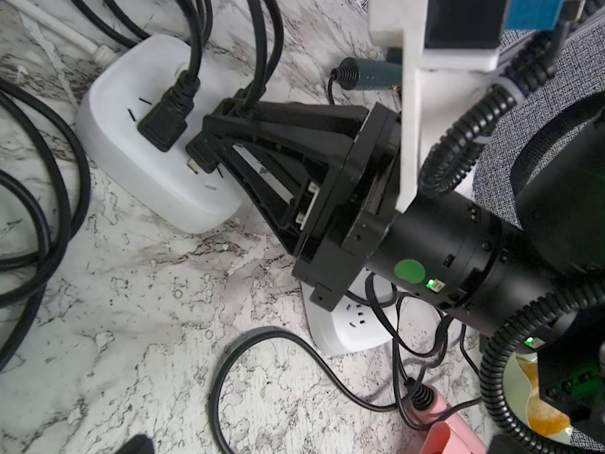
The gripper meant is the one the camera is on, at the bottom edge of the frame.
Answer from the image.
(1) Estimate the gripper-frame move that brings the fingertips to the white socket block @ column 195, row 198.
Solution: left: 6.6 centimetres, then up: 2.7 centimetres, then forward: 12.5 centimetres
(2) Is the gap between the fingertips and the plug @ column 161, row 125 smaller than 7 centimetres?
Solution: no
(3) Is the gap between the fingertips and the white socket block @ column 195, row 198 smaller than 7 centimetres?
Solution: no
